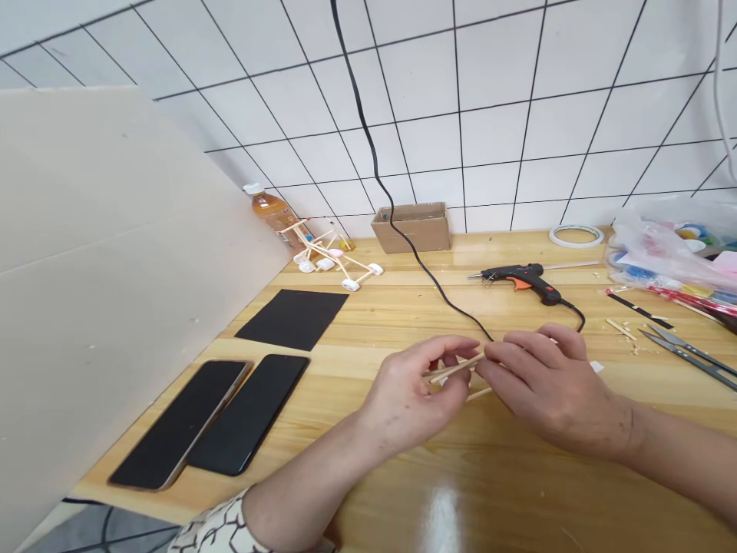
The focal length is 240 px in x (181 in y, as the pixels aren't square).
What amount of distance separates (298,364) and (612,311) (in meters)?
0.453

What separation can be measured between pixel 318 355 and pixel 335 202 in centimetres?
40.3

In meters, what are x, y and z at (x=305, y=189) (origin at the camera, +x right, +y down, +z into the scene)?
(-0.127, -0.244, 0.550)

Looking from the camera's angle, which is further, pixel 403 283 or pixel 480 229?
pixel 480 229

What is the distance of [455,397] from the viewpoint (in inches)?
6.65

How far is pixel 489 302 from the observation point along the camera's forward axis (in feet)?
1.146

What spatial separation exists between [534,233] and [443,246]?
205mm

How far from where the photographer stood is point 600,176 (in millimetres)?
333

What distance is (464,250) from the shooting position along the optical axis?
47.0cm

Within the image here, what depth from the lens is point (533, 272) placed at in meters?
0.343

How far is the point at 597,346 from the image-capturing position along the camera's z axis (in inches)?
9.58

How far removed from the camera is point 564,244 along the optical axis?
0.395 m

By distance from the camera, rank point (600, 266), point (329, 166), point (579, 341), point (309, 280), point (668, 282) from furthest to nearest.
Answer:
point (309, 280) → point (329, 166) → point (600, 266) → point (668, 282) → point (579, 341)

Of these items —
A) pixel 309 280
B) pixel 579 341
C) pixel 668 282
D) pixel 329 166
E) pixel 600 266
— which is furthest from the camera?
pixel 309 280

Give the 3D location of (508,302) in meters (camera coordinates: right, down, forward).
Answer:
(0.218, 0.054, 0.338)

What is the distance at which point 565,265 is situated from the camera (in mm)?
356

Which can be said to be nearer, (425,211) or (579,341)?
(579,341)

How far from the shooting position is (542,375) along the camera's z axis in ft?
0.463

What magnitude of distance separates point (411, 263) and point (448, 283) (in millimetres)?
110

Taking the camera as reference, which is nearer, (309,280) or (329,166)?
(329,166)

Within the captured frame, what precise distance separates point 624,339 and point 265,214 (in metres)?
0.635

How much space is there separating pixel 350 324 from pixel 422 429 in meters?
0.264

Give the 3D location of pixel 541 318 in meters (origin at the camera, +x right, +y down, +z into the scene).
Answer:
(0.246, 0.079, 0.298)
